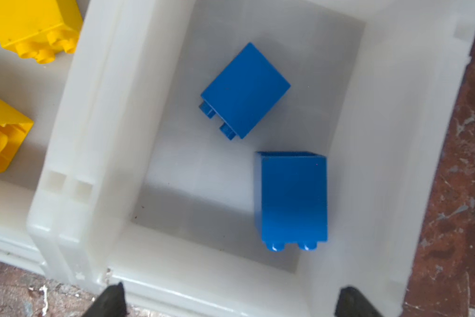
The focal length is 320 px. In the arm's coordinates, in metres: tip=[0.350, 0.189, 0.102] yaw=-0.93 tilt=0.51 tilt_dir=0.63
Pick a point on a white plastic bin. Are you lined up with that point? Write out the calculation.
White plastic bin: pixel (398, 79)
Spot straight below the gripper: (223, 218)
Error right in the picture ≈ 0.073 m
Error up in the picture ≈ 0.066 m
Picture right, in the arm's axes = (cos(yaw), sin(yaw)) = (cos(-0.93), sin(-0.93)) = (0.598, -0.802)
Picture up, in the arm's axes = (-sin(yaw), cos(yaw)) = (0.802, 0.598)
Move = error right * picture right + error up * picture up = 0.073 * (0.598, -0.802) + 0.066 * (0.802, 0.598) = (0.097, -0.019) m
Goal = tip + move = (0.350, 0.189) + (0.097, -0.019) = (0.447, 0.170) m
Distance to move = sqrt(0.097^2 + (-0.019)^2) = 0.099 m
Lined up (within 0.02 m)? 0.099 >= 0.02, so no
